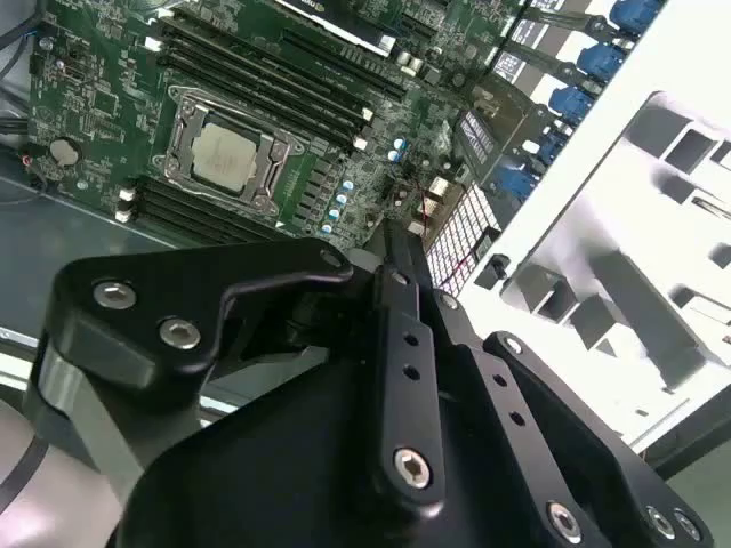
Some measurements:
Need depth of the spot at pixel (497, 43) from the camera. (in inches)
approximately 11.6 inches

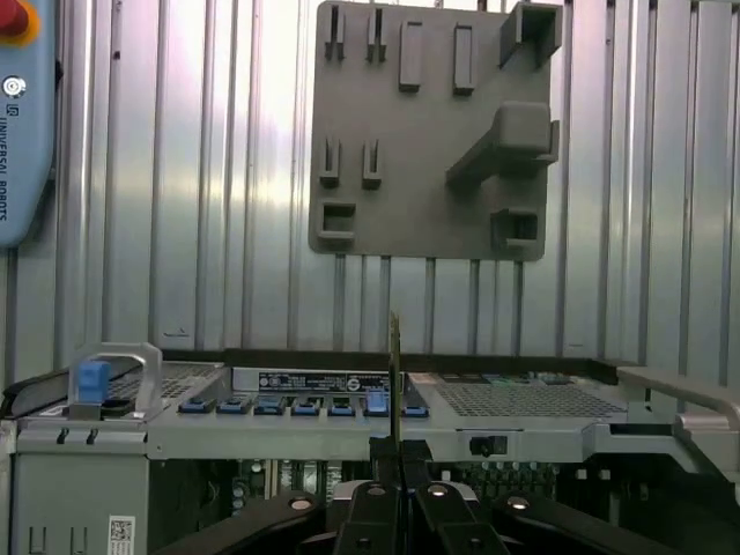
Need depth of the spot at pixel (423, 110) from the camera. (in inches)
approximately 15.6 inches

